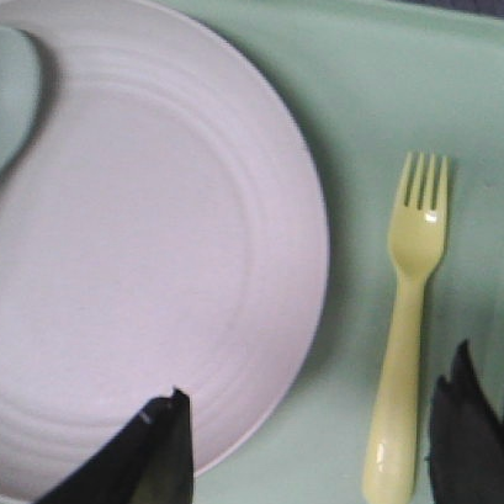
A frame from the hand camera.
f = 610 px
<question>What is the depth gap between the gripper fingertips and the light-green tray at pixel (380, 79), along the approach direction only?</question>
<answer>about 20.6cm</answer>
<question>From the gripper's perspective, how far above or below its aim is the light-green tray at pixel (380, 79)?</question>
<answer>up 5.5cm</answer>
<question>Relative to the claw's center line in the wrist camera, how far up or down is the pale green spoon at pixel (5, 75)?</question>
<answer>up 5.6cm</answer>
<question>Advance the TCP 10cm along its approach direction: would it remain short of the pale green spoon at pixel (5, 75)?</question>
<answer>yes</answer>
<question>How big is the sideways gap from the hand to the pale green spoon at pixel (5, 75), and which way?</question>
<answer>left 14.4cm</answer>
